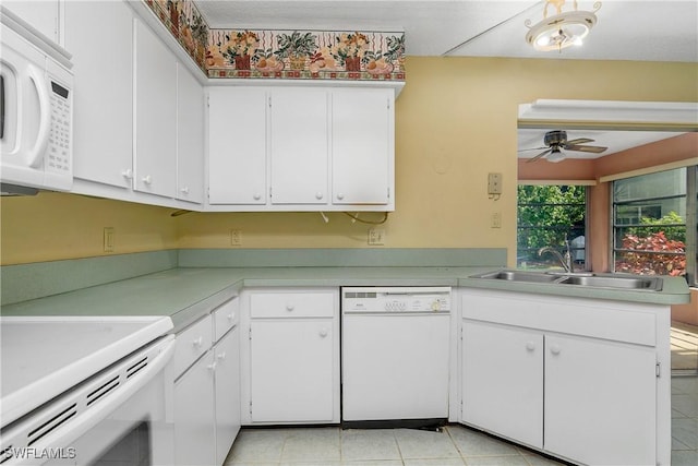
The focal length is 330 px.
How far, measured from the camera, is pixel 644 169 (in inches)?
181

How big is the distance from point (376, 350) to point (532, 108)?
6.55ft

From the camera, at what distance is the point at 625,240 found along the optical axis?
5.20m

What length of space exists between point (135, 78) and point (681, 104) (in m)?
3.46

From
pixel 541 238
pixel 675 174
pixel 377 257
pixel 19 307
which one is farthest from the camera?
pixel 541 238

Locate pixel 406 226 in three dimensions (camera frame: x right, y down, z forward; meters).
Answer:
(0.42, -0.05, 2.43)

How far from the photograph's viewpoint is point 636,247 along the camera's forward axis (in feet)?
16.2

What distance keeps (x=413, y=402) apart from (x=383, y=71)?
199cm

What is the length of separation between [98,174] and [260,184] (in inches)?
39.7

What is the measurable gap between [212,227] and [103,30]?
4.56ft

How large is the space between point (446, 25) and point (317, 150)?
3.71 ft

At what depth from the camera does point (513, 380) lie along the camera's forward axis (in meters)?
1.73

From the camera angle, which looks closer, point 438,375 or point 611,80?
point 438,375

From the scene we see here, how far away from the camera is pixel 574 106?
2.37m

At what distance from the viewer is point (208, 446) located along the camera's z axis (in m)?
1.36

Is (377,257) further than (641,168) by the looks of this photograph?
No

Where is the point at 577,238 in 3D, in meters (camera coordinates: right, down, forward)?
(4.03, 0.10, 5.86)

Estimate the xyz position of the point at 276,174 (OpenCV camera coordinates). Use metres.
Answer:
(-0.46, -0.37, 2.11)

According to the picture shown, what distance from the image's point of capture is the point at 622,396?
58.4 inches

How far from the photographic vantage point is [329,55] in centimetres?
209

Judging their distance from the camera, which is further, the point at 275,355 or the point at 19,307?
the point at 275,355

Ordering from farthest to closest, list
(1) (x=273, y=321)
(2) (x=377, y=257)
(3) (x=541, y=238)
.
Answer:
(3) (x=541, y=238)
(2) (x=377, y=257)
(1) (x=273, y=321)

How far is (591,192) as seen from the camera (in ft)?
18.7
